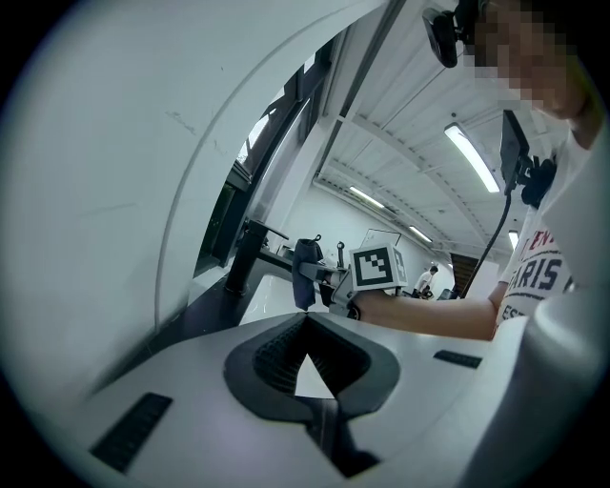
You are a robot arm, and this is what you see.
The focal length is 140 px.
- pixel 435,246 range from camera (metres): 3.95
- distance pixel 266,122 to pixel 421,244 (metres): 5.44
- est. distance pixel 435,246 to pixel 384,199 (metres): 2.58
